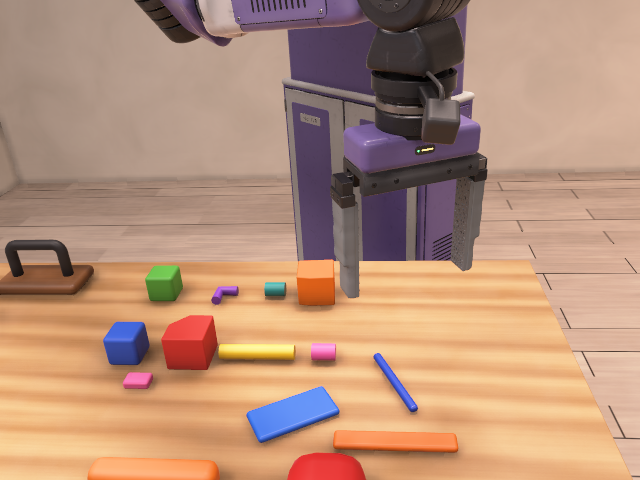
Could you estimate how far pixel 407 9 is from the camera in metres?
0.417

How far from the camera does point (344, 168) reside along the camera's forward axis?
0.517 m

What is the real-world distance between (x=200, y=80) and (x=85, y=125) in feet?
2.611

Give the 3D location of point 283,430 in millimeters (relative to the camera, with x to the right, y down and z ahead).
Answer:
(-37, 191, 584)

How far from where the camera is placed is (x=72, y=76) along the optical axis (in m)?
3.421

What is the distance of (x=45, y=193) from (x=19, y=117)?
488 millimetres

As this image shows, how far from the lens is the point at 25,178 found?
3.754 meters

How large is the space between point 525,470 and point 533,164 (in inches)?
123.69

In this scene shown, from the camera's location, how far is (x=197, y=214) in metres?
3.171

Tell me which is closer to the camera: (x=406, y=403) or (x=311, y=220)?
(x=406, y=403)

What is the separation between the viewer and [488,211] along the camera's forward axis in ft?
9.839

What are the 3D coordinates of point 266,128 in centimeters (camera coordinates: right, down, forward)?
(-31.8, -66.3, 346.0)

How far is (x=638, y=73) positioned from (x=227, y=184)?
2385 millimetres

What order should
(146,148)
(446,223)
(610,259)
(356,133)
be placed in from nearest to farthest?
(356,133), (446,223), (610,259), (146,148)

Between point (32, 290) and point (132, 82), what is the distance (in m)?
2.821

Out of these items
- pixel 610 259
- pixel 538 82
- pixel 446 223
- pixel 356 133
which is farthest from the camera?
pixel 538 82

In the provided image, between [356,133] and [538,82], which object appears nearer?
[356,133]

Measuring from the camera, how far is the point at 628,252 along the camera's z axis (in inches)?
100.08

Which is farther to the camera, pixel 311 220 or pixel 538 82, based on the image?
pixel 538 82

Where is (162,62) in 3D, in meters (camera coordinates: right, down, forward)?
(-0.903, -1.017, 3.337)

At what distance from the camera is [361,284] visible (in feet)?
2.750

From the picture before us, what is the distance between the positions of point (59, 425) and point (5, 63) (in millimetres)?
3443

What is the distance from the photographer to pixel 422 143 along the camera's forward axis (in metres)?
0.482
